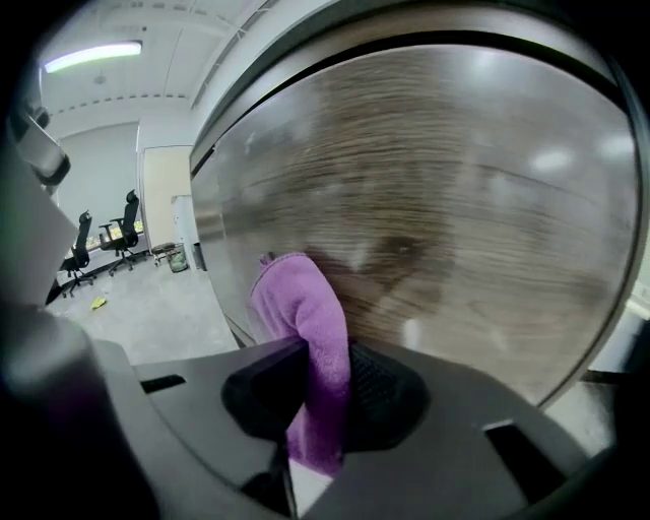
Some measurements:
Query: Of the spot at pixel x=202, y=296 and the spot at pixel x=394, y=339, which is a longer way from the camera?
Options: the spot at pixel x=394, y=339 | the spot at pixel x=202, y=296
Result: the spot at pixel x=202, y=296
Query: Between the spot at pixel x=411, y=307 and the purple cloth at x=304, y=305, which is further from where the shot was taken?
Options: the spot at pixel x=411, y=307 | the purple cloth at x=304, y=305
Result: the purple cloth at x=304, y=305
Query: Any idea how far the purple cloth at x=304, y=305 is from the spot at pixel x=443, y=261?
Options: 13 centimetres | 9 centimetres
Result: 9 centimetres
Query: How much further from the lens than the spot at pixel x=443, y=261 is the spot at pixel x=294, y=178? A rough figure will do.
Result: 3 centimetres
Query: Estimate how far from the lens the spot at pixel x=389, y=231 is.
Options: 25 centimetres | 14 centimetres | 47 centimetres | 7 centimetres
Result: 7 centimetres
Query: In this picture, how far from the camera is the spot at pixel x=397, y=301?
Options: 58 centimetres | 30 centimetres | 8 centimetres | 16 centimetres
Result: 8 centimetres
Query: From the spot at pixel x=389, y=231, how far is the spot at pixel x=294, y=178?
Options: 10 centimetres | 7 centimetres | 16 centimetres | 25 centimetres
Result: 7 centimetres
